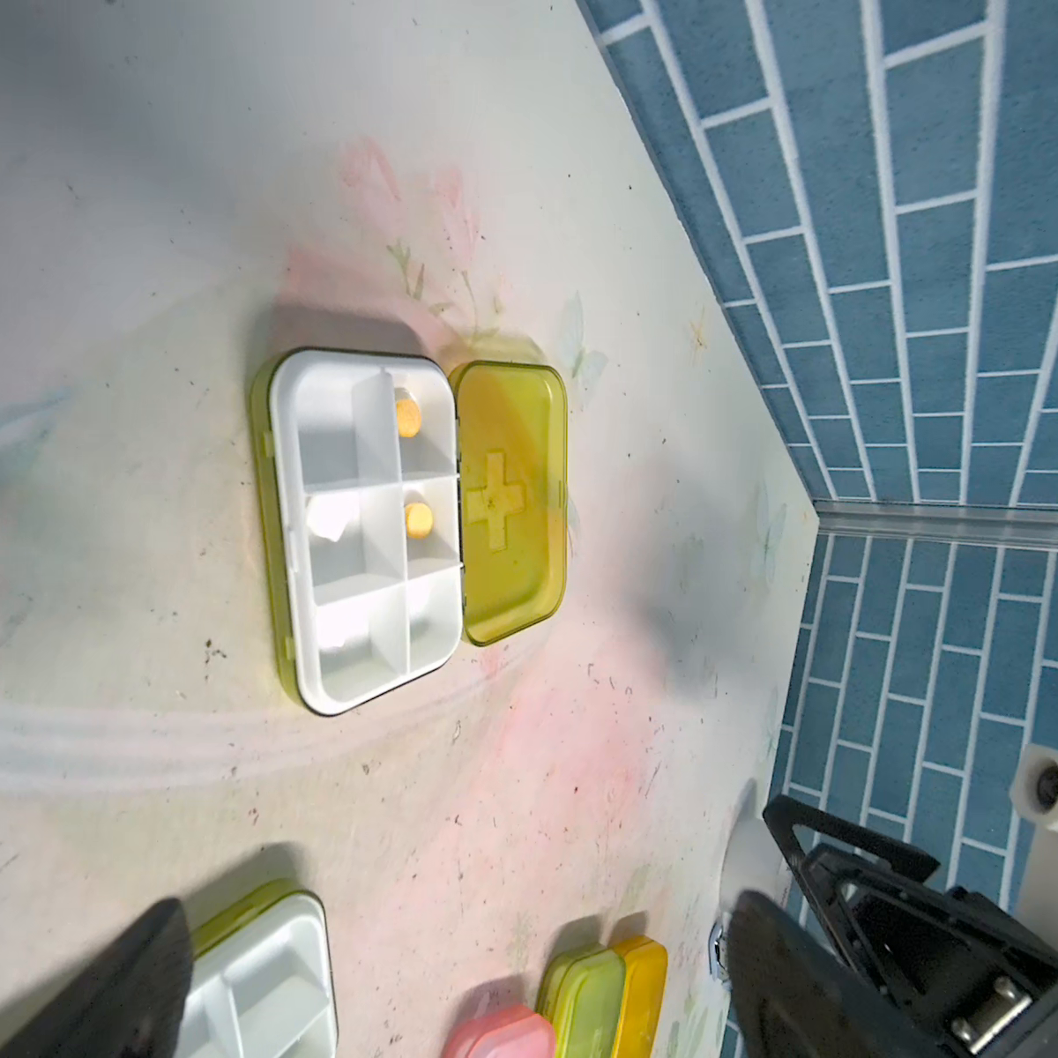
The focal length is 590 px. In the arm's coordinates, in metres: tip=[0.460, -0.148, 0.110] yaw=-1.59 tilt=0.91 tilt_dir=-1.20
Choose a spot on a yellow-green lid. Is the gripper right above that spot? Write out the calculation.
Yellow-green lid: at (532, 507)
Where the gripper would land: (180, 735)
Error right in the picture ≈ 0.155 m
Error up in the picture ≈ 0.047 m
Picture right, in the arm's axes = (cos(yaw), sin(yaw)) = (cos(-1.59), sin(-1.59)) = (-0.019, -1.000)
Picture up, in the arm's axes = (-sin(yaw), cos(yaw)) = (1.000, -0.019)
Move = error right * picture right + error up * picture up = 0.155 * (-0.019, -1.000) + 0.047 * (1.000, -0.019) = (0.044, -0.156) m
Goal = tip + move = (0.460, -0.148) + (0.044, -0.156) = (0.504, -0.304) m
Length of the move = sqrt(0.044^2 + (-0.156)^2) = 0.162 m
Lined up (within 0.02 m)? 0.162 >= 0.02, so no
